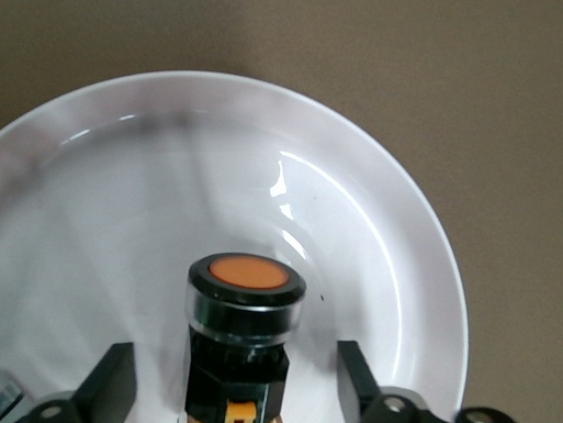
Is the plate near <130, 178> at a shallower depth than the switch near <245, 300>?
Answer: No.
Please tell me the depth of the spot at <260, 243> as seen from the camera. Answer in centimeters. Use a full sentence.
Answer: The distance from the camera to the spot at <260, 243> is 14.4 centimeters.
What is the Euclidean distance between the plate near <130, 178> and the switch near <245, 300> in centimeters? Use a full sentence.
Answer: The vector from the plate near <130, 178> to the switch near <245, 300> has a length of 5.7 centimeters.
